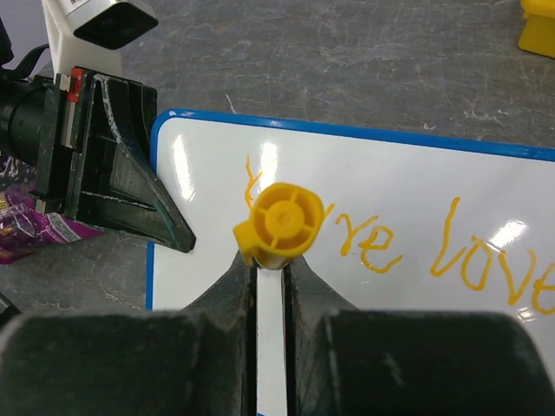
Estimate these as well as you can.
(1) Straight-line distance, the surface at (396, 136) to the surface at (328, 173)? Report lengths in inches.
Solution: 1.7 inches
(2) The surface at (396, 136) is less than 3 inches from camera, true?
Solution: no
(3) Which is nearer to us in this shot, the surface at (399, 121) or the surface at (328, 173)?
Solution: the surface at (328, 173)
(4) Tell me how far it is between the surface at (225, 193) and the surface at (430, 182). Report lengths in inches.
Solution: 4.9 inches
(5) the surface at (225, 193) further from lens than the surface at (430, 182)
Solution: yes
